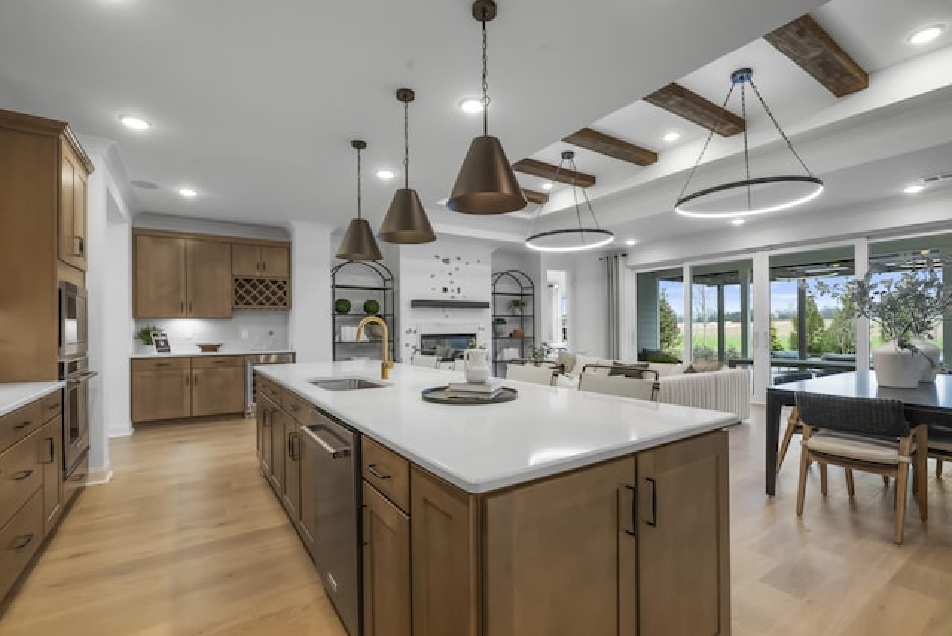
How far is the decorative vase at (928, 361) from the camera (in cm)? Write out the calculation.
Edge pixels: (924, 339), (932, 382)
Physical size ≈ 29.8 cm
Size in pixels = √((932 − 924)² + (382 − 339)²) = 44 px
Focal length ≈ 450 px
Distance from the camera = focal length × physical size ÷ size in pixels = 450 × 29.8 ÷ 44 = 304.8 cm
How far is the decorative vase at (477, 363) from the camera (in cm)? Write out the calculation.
Edge pixels: (477, 348), (477, 383)
Physical size ≈ 17.0 cm
Size in pixels = 383 − 348 = 35 px
Distance from the camera = focal length × physical size ÷ size in pixels = 450 × 17.0 ÷ 35 = 218.6 cm
